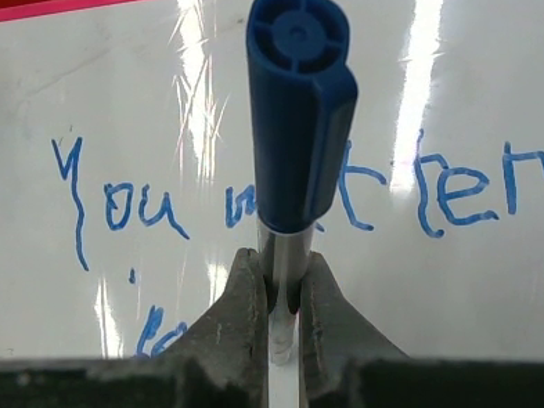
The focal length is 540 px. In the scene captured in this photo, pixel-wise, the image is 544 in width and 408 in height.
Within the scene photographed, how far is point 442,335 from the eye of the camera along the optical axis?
0.605ft

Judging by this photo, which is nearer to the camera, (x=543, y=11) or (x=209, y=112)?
(x=543, y=11)

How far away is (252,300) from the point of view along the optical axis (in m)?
0.11

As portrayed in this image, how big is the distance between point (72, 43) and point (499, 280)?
20.2cm

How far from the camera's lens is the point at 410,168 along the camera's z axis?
19.2cm

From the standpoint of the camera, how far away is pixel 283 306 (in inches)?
5.21

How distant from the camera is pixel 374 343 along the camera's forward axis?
0.284 ft

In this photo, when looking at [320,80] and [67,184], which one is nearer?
[320,80]

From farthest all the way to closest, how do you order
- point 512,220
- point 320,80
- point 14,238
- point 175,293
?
point 14,238 > point 175,293 > point 512,220 > point 320,80

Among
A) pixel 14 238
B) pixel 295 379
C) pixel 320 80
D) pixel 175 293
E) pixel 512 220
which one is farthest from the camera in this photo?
pixel 14 238

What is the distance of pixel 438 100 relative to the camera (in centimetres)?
18.9

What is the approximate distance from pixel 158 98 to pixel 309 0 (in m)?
0.17

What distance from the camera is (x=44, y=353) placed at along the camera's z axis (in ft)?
0.79

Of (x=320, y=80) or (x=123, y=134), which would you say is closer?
(x=320, y=80)

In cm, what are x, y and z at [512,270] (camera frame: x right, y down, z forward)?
(8.0, 2.2, 17.8)

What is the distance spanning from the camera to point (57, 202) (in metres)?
0.24

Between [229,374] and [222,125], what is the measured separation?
6.05 inches

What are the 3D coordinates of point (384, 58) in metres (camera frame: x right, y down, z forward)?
(0.041, -0.053, 0.197)

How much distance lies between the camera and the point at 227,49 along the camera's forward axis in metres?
0.22

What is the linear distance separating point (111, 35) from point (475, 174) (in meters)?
0.16

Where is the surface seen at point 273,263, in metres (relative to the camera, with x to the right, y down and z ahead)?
(0.000, 0.012, 0.114)

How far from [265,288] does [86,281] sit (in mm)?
136

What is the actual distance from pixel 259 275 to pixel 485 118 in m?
0.10
